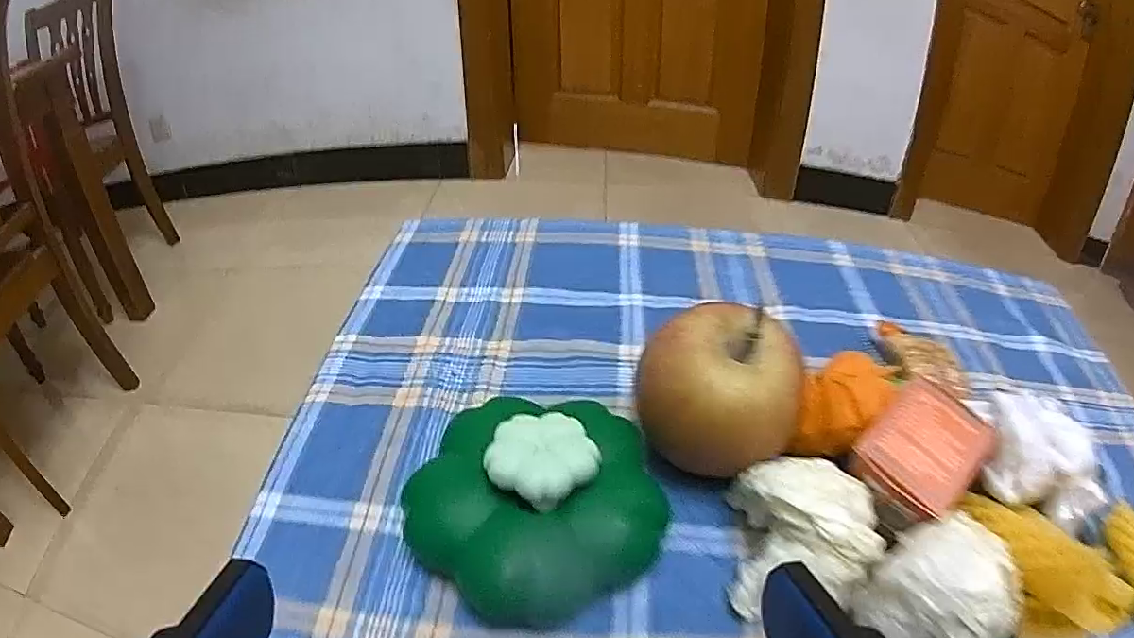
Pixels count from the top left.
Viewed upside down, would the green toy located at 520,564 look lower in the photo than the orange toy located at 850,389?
no
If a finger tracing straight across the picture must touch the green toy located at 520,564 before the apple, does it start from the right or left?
left
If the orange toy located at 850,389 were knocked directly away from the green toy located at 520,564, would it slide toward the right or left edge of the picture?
right
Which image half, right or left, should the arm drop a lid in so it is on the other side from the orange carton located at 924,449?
left
